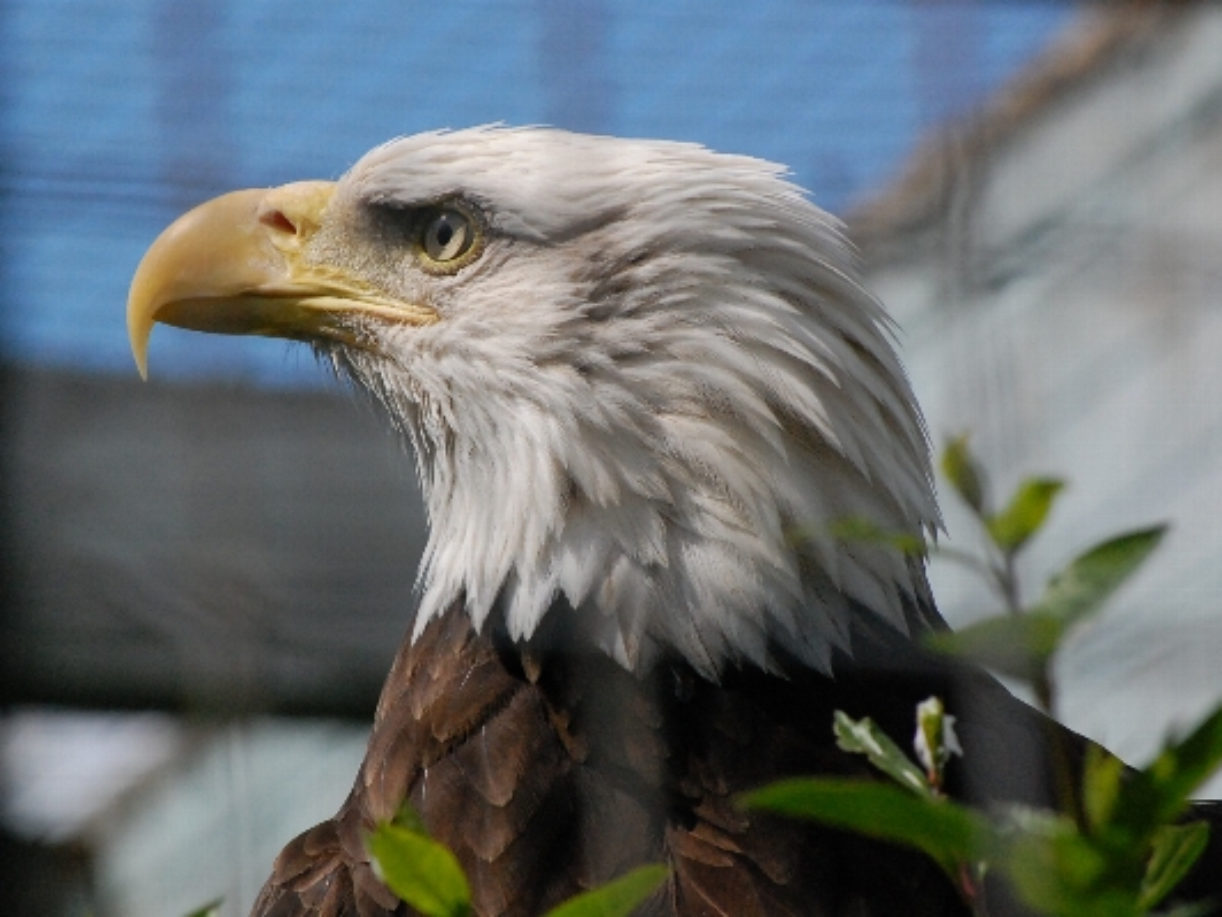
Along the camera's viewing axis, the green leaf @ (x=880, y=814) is 56.2 cm out.
